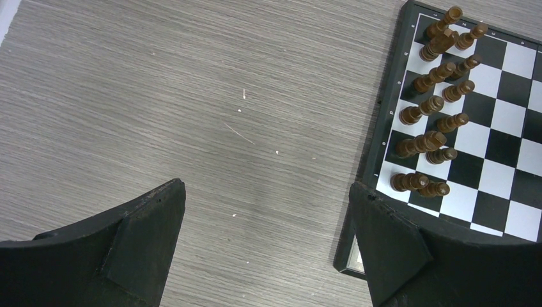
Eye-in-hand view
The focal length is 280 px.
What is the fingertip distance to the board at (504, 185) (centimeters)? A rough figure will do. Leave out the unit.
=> 25
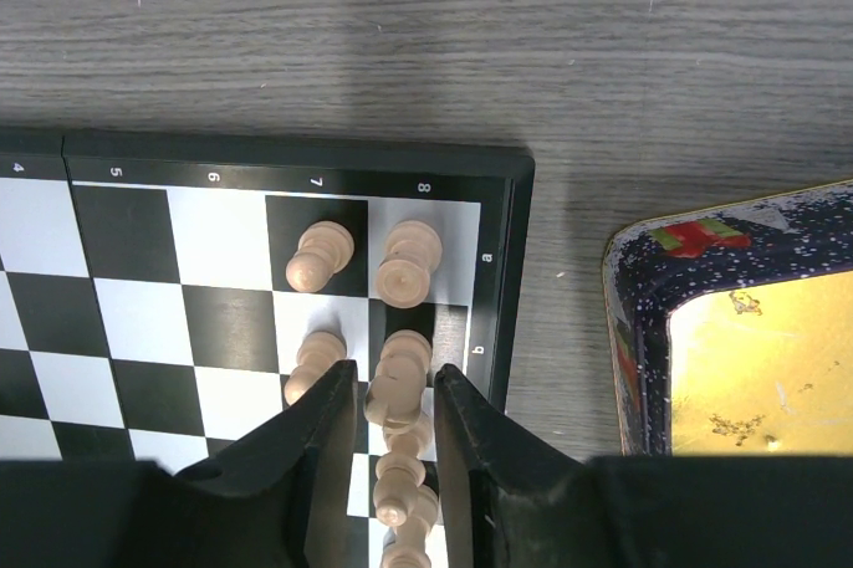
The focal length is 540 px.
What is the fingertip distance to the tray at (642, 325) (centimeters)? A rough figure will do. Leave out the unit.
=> 7
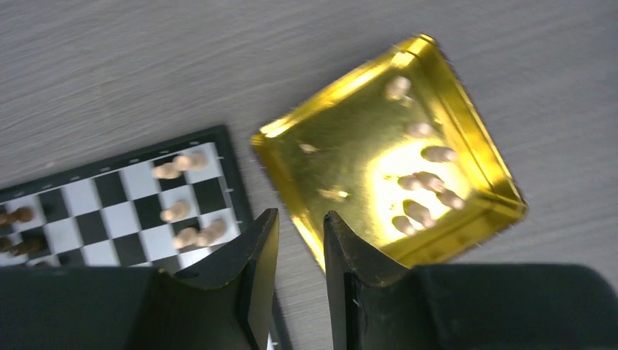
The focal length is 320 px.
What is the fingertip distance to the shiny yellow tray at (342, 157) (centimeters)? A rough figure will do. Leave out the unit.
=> 16
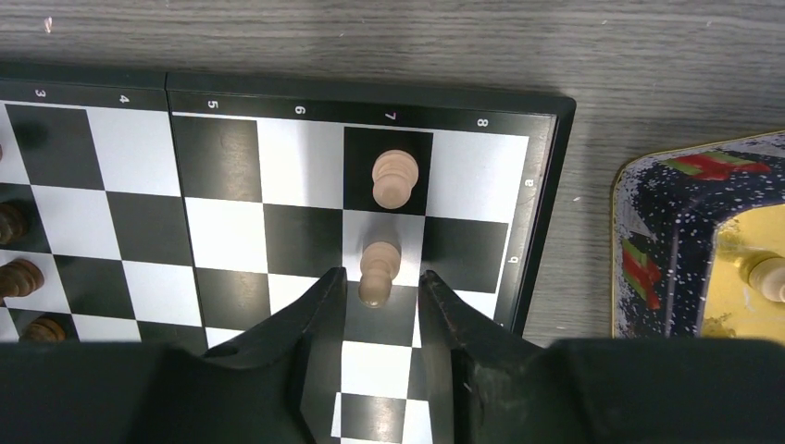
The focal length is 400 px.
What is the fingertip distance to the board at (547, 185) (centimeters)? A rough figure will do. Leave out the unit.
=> 7
